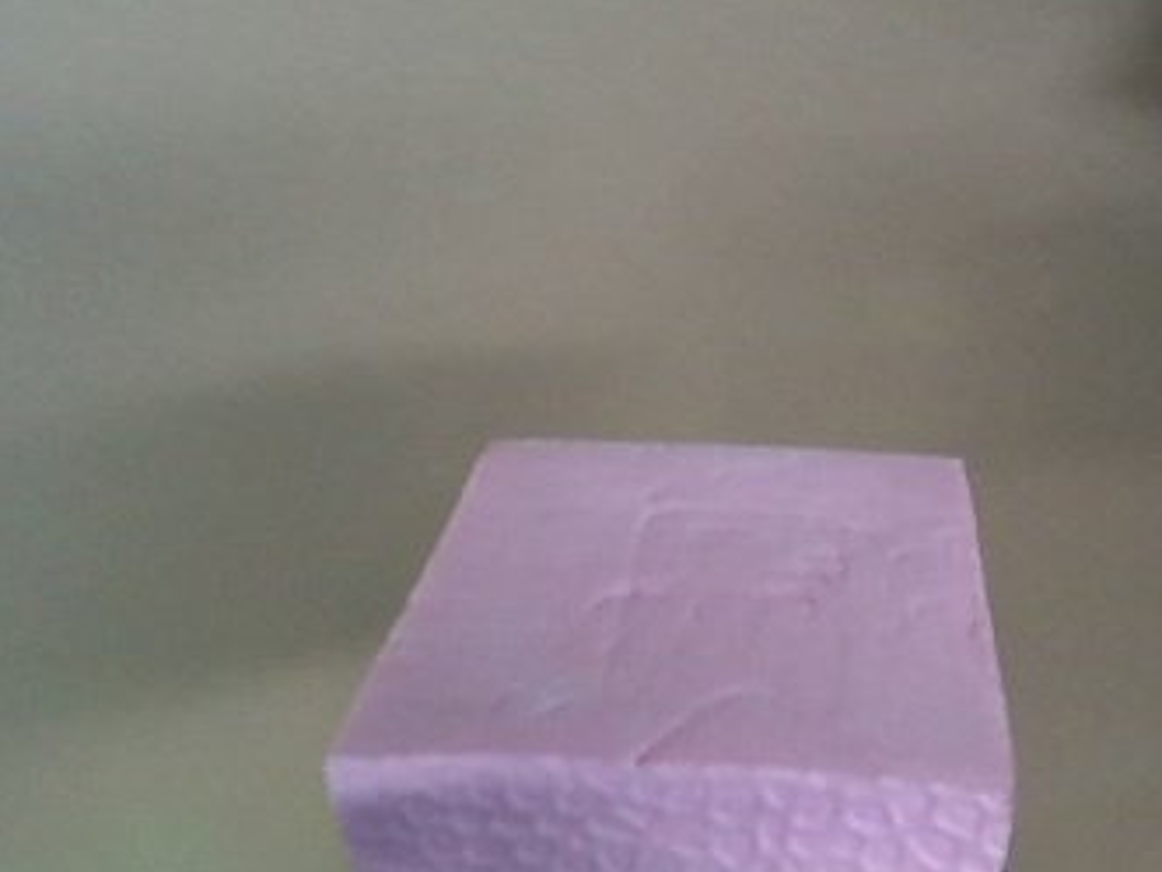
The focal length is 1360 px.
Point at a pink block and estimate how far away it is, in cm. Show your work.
Position in the image: (673, 758)
Opposite edges: (345, 829), (1010, 823)
Size in the image = sqrt((1010 - 345)^2 + (829 - 823)^2) = 665 px
Actual size ≈ 5.9 cm
Distance from the camera = focal length * actual size / size in the image = 1360 * 5.9 / 665 = 12.1 cm
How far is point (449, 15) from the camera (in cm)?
28.3
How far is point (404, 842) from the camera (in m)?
0.120
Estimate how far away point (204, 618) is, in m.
0.343
